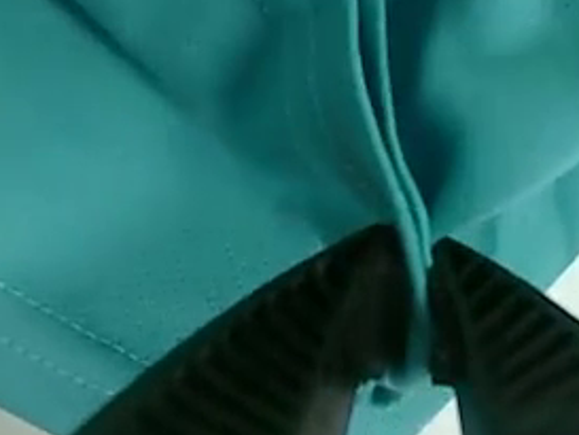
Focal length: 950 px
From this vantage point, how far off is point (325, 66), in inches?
about 5.5in
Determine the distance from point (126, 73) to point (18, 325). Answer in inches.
about 1.6in
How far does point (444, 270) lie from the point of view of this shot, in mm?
about 123mm
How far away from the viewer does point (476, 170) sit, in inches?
about 5.5in
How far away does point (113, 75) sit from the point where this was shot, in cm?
about 14.8cm
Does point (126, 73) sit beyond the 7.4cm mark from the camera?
yep
